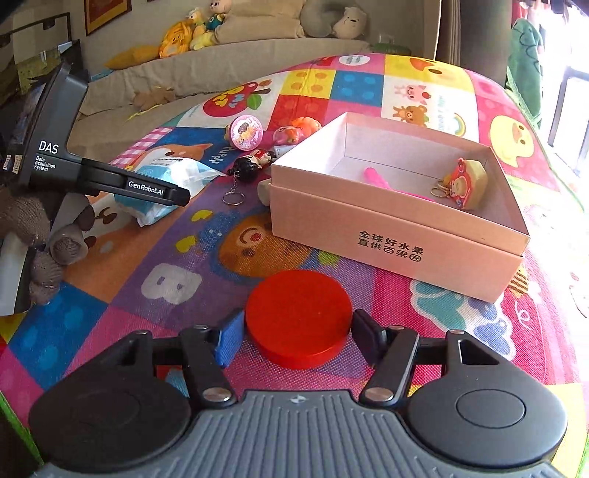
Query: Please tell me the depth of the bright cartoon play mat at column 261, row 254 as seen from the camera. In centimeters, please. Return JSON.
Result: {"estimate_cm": 22.6}
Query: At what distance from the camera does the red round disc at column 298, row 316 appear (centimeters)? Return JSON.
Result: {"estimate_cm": 12.6}
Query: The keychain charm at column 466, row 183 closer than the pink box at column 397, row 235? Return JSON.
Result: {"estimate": false}
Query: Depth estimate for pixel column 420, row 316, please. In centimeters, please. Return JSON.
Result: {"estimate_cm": 17.7}
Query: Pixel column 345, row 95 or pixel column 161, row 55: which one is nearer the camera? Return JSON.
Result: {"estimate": "pixel column 345, row 95"}
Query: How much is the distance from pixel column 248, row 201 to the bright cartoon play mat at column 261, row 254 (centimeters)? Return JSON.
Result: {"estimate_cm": 8.6}
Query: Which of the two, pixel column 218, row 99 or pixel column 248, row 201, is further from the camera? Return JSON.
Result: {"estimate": "pixel column 218, row 99"}
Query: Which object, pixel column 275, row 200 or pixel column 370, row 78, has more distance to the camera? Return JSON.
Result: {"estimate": "pixel column 370, row 78"}
